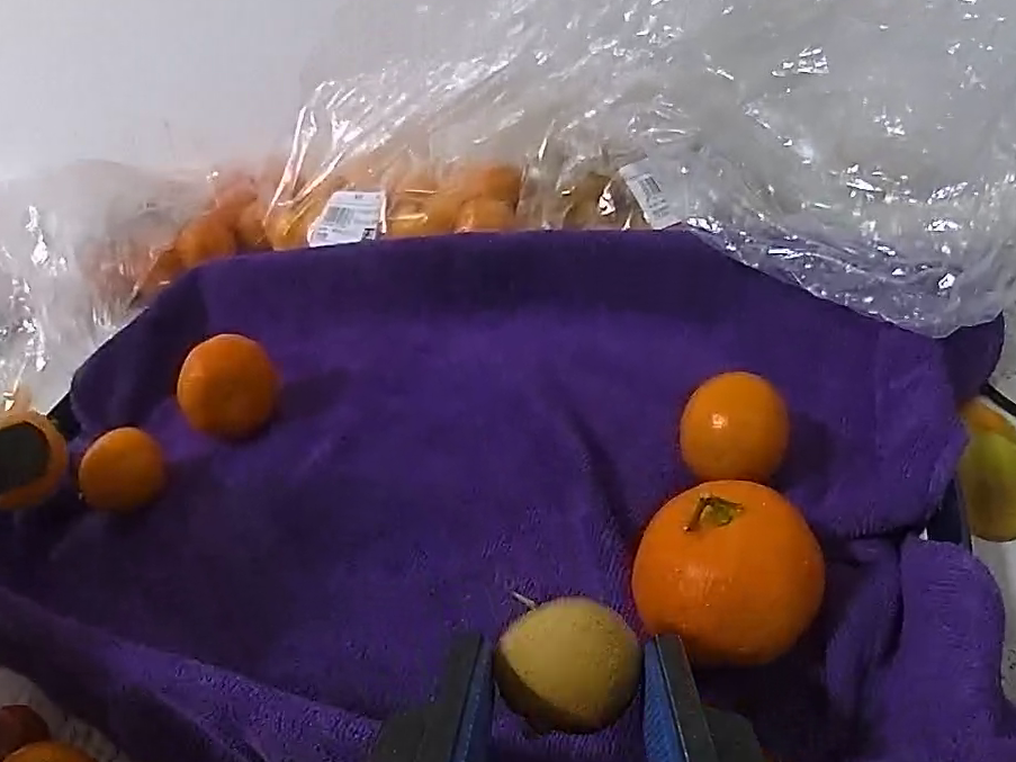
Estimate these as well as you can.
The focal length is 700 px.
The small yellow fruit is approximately 2.4 centimeters in width.
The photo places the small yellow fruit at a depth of 10.7 centimeters.
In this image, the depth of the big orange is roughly 13.8 centimeters.
